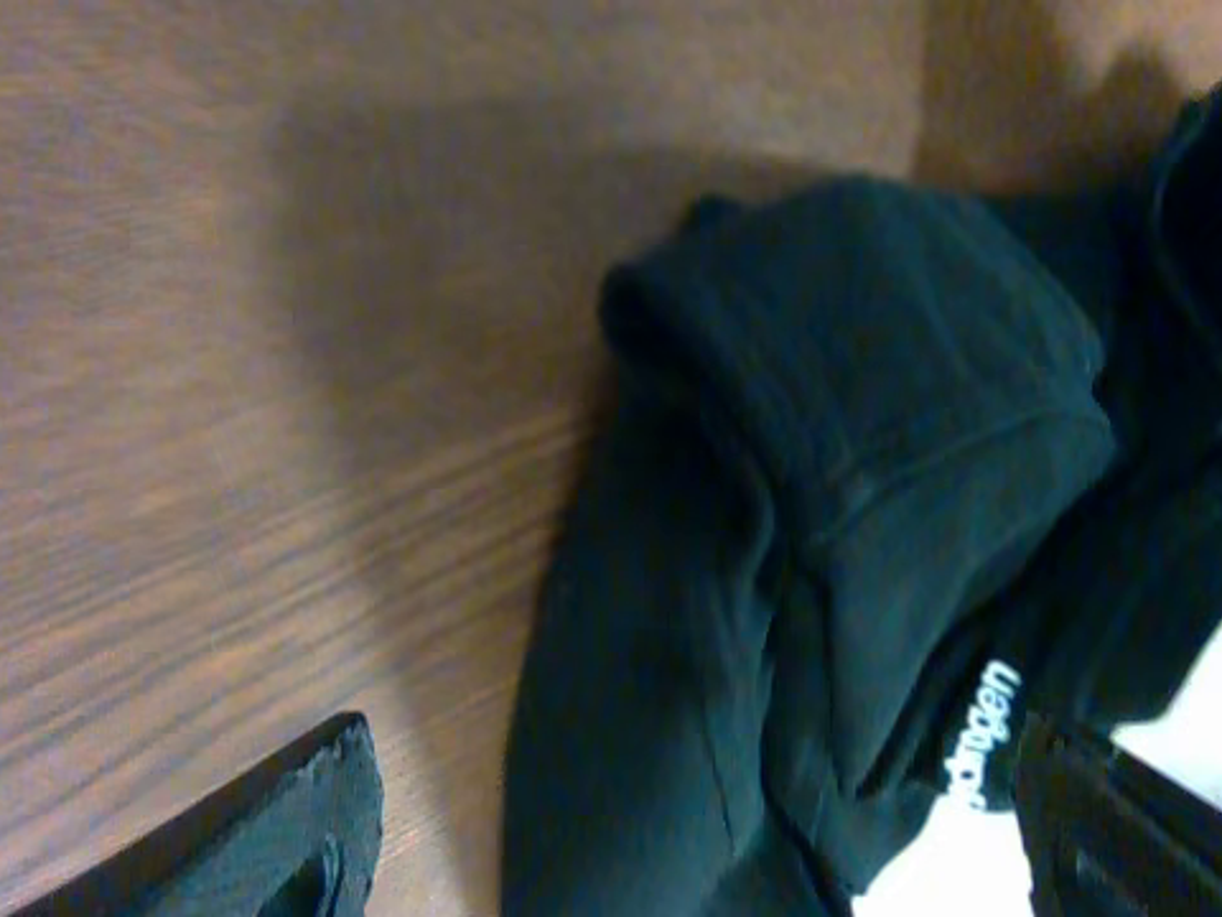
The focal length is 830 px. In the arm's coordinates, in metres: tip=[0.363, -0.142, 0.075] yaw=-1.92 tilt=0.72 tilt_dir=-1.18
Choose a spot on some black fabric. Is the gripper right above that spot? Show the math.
Black fabric: pixel (986, 406)
Where the gripper would land: (463, 625)
Offset right in the picture: about 0.084 m
Offset up in the picture: about 0.045 m
Picture right, in the arm's axes = (cos(yaw), sin(yaw)) = (cos(-1.92), sin(-1.92)) = (-0.342, -0.940)
Picture up, in the arm's axes = (-sin(yaw), cos(yaw)) = (0.940, -0.342)
Move = offset right * picture right + offset up * picture up = 0.084 * (-0.342, -0.940) + 0.045 * (0.940, -0.342) = (0.014, -0.094) m
New position = tip + move = (0.363, -0.142) + (0.014, -0.094) = (0.377, -0.236) m
Distance to move = sqrt(0.014^2 + (-0.094)^2) = 0.095 m
Lined up (within 0.02 m)? 0.095 >= 0.02, so no
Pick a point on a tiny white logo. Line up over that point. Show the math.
Tiny white logo: pixel (986, 734)
Where the gripper would land: (463, 625)
Offset right in the picture: about 0.103 m
Offset up in the picture: about -0.026 m
Picture right, in the arm's axes = (cos(yaw), sin(yaw)) = (cos(-1.92), sin(-1.92)) = (-0.342, -0.940)
Picture up, in the arm's axes = (-sin(yaw), cos(yaw)) = (0.940, -0.342)
Move = offset right * picture right + offset up * picture up = 0.103 * (-0.342, -0.940) + (-0.026) * (0.940, -0.342) = (-0.060, -0.088) m
New position = tip + move = (0.363, -0.142) + (-0.060, -0.088) = (0.303, -0.230) m
Distance to move = sqrt((-0.060)^2 + (-0.088)^2) = 0.107 m
Already lined up (within 0.02 m)? 0.107 >= 0.02, so no
